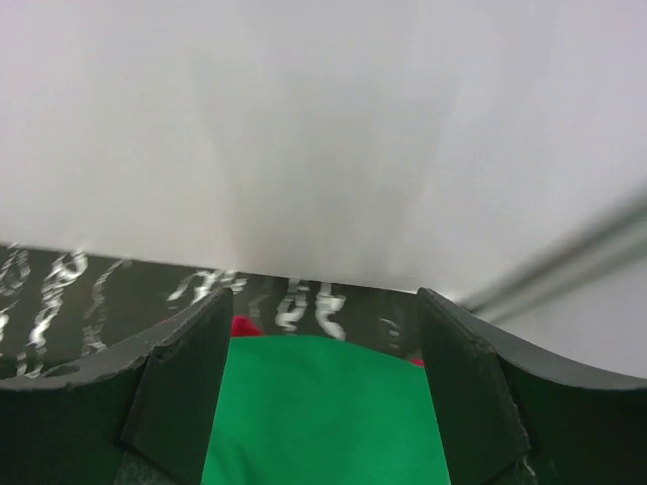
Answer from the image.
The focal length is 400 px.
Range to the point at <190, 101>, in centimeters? 20.3cm.
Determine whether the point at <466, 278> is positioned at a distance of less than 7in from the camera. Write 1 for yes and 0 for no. 0
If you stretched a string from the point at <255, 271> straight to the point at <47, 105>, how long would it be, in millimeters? approx 231mm
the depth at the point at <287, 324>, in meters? Estimated at 0.391m.
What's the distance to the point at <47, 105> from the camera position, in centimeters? Around 21.2cm.
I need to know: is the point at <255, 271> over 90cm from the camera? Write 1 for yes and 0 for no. 0
